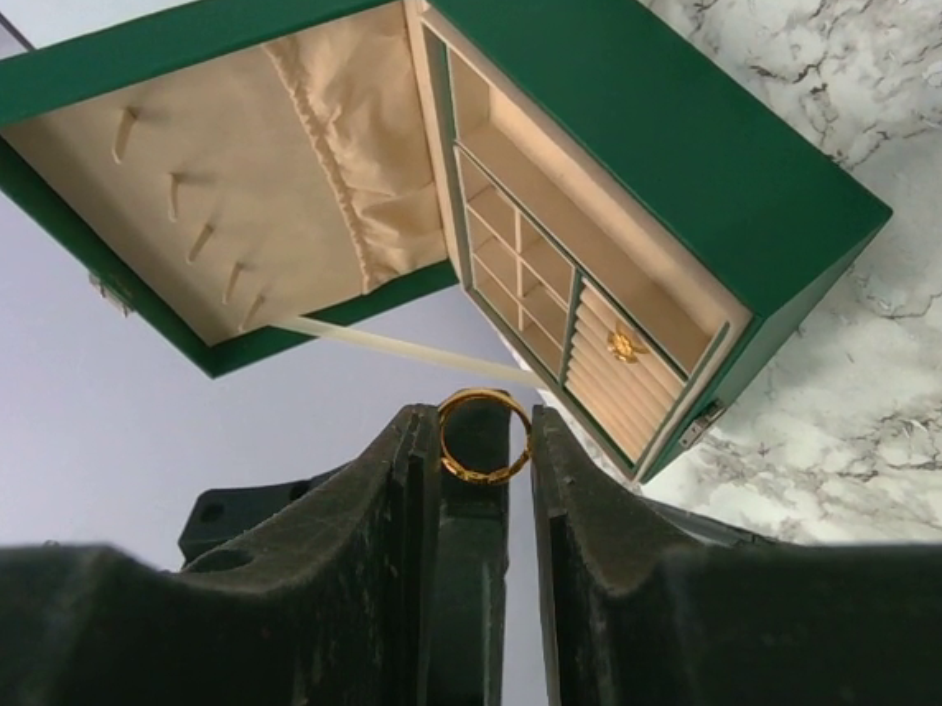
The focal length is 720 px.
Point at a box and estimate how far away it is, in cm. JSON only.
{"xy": [335, 142], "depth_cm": 33.0}
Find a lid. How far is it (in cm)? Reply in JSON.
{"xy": [200, 137], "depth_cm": 30.2}
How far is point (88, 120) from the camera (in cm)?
27.4
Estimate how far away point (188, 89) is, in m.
0.281
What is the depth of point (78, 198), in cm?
30.0
